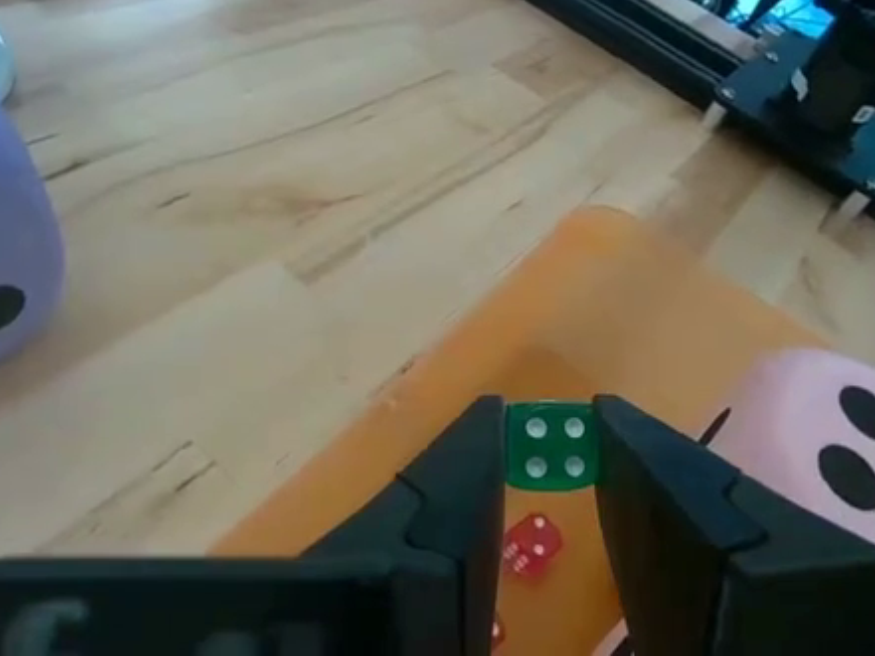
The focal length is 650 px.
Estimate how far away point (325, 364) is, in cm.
22.8
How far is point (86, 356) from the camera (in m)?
0.203
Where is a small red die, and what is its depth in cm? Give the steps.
Location: (533, 537)
Endpoints: (509, 568), (552, 524)
Span in pixels = √((552 - 509)² + (568 - 524)²) = 62 px
True span ≈ 1.9 cm
Depth = focal length × true span / span in pixels = 650 × 1.9 / 62 = 19.9 cm
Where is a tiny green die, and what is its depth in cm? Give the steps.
Location: (551, 434)
Endpoints: (551, 402), (551, 490)
Span in pixels = 490 - 402 = 88 px
True span ≈ 1.4 cm
Depth = focal length × true span / span in pixels = 650 × 1.4 / 88 = 10.3 cm
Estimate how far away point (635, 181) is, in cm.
36.7
